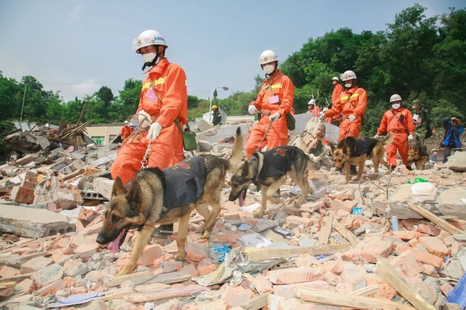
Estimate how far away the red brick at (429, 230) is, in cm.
394.3
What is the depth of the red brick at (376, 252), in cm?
335.0
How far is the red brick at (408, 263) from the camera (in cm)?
296.5
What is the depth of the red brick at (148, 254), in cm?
354.3
